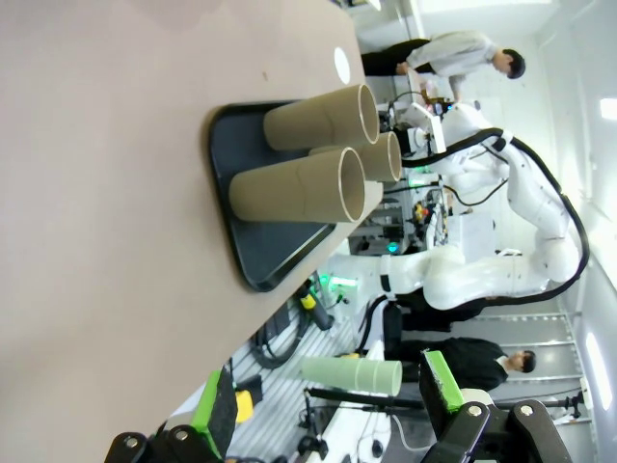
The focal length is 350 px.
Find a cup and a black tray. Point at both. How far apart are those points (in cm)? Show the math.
Cup: at (339, 118), depth ≈ 44.4 cm
Black tray: at (268, 248), depth ≈ 51.6 cm
Offset in the image plane ≈ 20.0 cm
Depth offset = 51.6 − 44.4 = 7.2 cm
Distance = √(offset in the image plane² + depth offset²) = √(20.0² + 7.2²) = 21.3 cm
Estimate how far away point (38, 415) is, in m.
0.201
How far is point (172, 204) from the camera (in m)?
0.358
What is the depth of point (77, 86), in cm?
24.6
